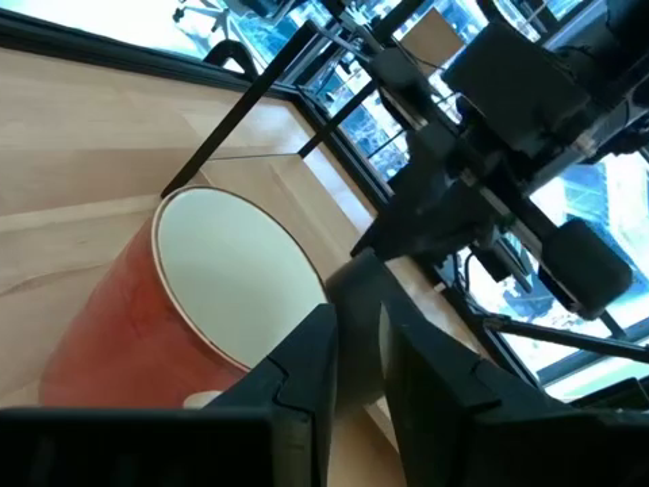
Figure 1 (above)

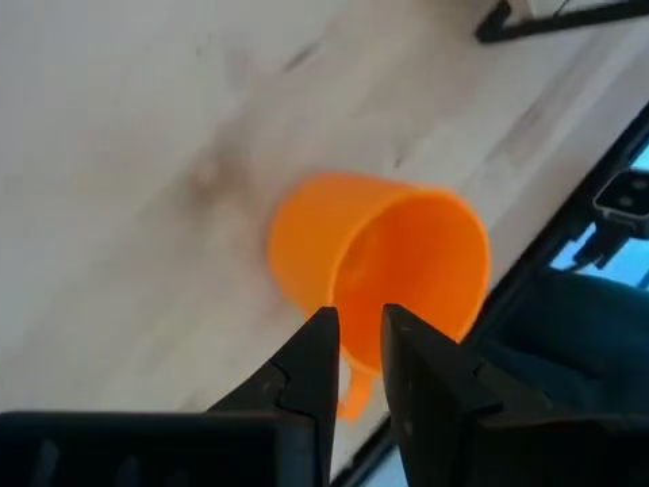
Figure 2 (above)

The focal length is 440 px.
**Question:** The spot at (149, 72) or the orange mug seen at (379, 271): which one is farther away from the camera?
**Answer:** The orange mug seen at (379, 271)

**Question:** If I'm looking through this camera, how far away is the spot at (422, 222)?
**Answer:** 234 mm

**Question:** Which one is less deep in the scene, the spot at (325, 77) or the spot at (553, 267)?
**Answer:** The spot at (325, 77)

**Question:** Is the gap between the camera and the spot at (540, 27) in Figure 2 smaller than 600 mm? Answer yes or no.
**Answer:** Yes

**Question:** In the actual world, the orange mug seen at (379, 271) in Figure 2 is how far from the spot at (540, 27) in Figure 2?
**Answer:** 164 mm

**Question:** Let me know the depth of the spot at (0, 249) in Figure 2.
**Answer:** 201 mm

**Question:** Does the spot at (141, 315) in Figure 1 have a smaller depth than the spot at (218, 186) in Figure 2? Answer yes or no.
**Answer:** Yes

